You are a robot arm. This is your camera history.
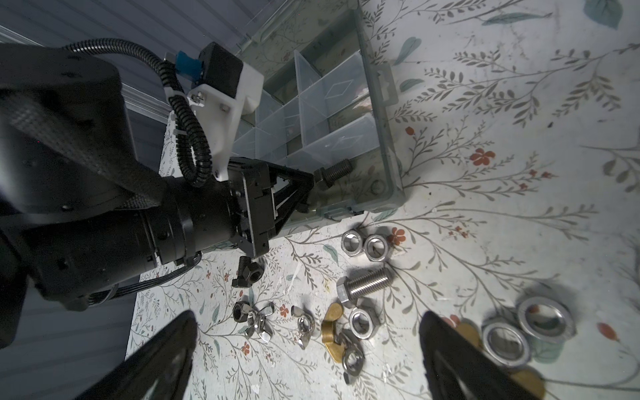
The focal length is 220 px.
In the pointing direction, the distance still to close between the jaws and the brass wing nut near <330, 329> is 7.9 cm.
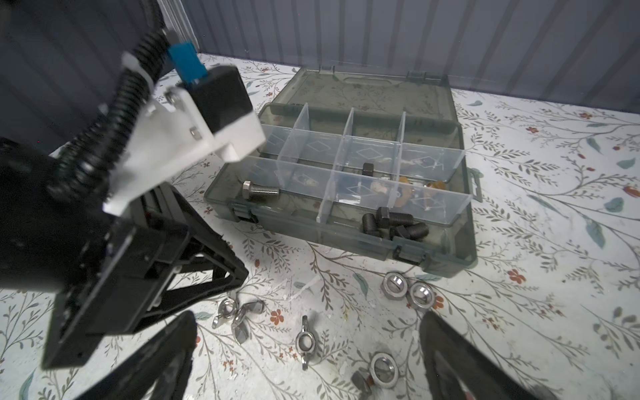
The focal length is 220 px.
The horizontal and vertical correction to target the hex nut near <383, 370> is 6.7 cm to the right and 12.7 cm down.
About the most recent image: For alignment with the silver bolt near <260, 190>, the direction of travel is left.
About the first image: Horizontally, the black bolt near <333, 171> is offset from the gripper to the right.
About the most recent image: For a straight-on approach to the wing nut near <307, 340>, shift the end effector 0.1 cm to the right and 12.9 cm down.
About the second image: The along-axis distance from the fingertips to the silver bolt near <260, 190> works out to 22.1 cm.
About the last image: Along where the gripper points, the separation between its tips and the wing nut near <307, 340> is 7.3 cm.
